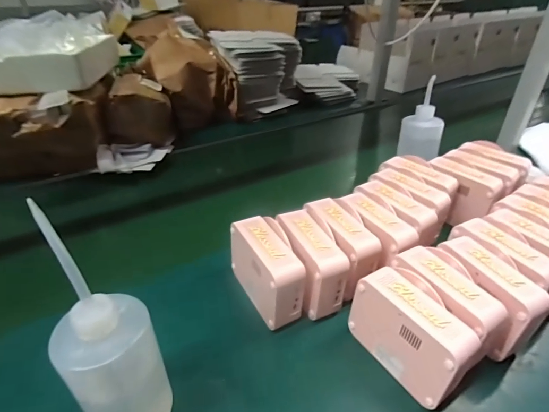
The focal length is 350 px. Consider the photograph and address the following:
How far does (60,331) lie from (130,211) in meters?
0.527

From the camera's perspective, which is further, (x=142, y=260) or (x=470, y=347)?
(x=142, y=260)

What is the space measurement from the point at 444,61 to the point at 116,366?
1.403 meters

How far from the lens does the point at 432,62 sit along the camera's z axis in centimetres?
124.2

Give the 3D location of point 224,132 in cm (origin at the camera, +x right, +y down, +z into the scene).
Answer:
(-14.0, -20.6, 99.7)

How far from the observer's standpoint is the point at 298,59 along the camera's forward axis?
3.552 feet

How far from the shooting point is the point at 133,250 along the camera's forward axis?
0.776 metres

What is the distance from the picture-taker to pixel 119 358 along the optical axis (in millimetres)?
290

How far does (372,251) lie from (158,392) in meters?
0.287

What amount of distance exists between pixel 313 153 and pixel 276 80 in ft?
0.798

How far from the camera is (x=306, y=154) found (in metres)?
1.122

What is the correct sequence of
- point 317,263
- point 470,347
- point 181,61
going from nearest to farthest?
point 470,347, point 317,263, point 181,61

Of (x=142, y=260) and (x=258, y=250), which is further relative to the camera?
(x=142, y=260)

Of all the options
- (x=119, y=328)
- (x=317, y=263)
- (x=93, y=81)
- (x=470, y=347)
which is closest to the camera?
(x=119, y=328)

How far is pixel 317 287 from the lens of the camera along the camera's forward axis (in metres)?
0.424

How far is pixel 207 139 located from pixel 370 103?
0.549 m

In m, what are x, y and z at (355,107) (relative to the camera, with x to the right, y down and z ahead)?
(0.259, -0.315, 1.131)

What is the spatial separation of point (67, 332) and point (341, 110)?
3.308 feet

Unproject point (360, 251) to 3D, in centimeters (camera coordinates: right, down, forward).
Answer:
(10.7, 5.7, 44.0)

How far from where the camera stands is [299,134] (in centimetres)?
111.3

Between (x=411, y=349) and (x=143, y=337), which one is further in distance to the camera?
(x=411, y=349)

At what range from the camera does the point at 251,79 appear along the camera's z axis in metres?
0.976

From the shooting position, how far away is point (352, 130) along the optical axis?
113.0 centimetres
